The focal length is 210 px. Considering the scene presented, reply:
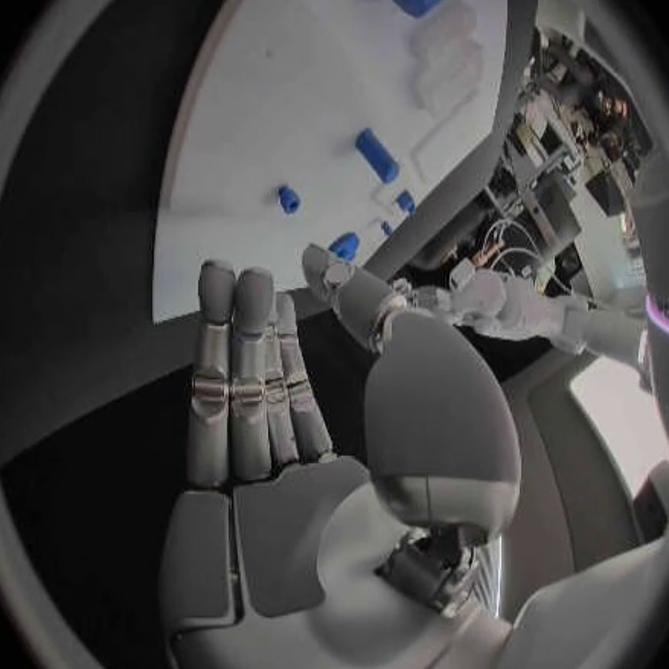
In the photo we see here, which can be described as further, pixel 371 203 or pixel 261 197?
pixel 371 203

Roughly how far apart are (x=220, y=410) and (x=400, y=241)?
0.53m

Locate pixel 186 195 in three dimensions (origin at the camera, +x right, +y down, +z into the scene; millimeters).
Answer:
(-90, -68, 95)

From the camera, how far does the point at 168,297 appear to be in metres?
0.15

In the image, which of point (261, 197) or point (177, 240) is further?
point (261, 197)

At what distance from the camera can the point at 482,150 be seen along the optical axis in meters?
0.28

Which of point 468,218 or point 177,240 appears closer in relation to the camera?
point 177,240

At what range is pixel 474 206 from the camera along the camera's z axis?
42.71 inches

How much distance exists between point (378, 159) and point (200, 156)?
11.8 centimetres

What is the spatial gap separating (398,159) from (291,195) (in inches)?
5.87

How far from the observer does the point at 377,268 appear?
22.94 inches

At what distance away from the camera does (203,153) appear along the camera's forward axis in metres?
0.08

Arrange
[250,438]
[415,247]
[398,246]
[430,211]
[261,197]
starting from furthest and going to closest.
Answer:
[415,247] → [398,246] → [430,211] → [261,197] → [250,438]

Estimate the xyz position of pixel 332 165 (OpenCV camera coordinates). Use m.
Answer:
(-0.002, -0.121, 0.160)

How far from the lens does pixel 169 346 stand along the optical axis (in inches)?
8.25

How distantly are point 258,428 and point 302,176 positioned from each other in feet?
0.51

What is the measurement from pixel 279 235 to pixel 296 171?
0.06 meters

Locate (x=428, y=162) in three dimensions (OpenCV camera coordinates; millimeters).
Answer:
(129, -191, 227)

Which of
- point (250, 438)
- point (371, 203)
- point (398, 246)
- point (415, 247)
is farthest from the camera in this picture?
point (415, 247)

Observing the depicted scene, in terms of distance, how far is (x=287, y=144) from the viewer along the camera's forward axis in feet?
0.38

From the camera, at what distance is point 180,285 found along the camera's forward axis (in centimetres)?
15.1

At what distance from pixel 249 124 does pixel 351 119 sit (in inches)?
3.23

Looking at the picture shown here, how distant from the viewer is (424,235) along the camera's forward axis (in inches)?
23.30
